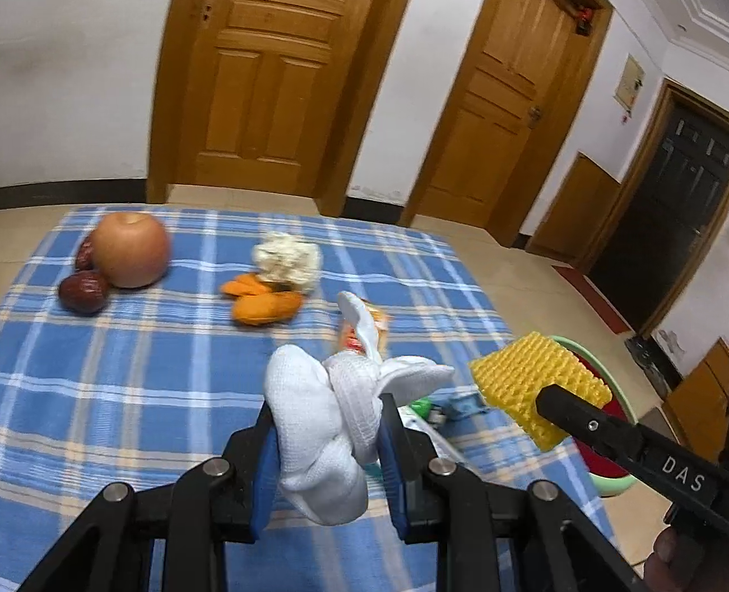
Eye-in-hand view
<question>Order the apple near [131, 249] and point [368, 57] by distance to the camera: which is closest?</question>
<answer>The apple near [131, 249].</answer>
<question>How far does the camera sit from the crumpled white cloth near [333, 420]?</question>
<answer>10.1 centimetres.</answer>
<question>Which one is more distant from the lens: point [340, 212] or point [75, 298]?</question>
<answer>Point [340, 212].</answer>
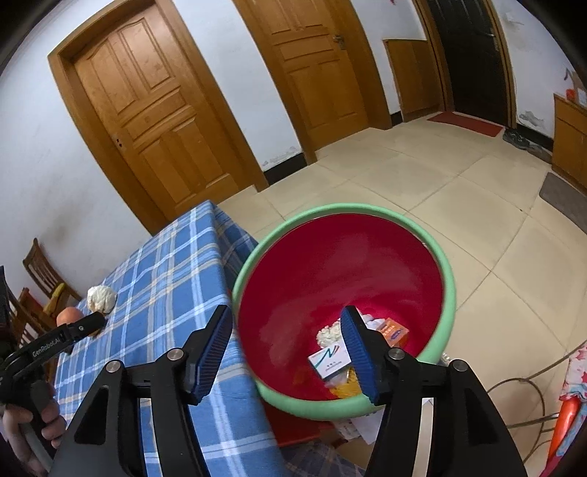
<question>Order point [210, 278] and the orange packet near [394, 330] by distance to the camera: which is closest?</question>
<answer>Point [210, 278].</answer>
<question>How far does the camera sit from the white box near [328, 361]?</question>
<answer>33.3 centimetres.</answer>
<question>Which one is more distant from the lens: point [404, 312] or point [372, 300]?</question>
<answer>Point [372, 300].</answer>
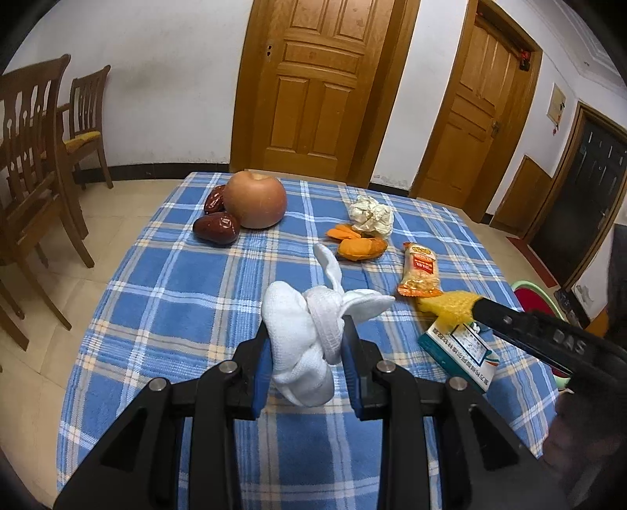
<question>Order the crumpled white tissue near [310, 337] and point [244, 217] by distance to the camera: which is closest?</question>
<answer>The crumpled white tissue near [310, 337].</answer>
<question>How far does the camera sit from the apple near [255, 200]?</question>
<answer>24.8 centimetres.</answer>
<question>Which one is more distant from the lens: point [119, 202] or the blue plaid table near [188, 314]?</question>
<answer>Point [119, 202].</answer>
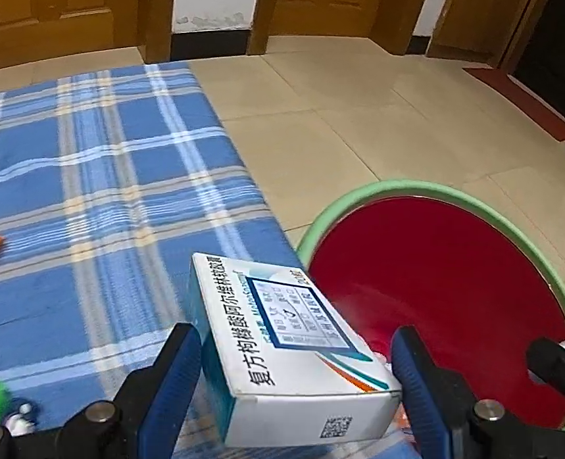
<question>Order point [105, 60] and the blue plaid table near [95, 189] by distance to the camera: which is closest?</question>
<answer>The blue plaid table near [95, 189].</answer>
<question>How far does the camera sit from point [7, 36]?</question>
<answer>123.1 centimetres.</answer>
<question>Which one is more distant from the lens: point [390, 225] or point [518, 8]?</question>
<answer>Point [518, 8].</answer>
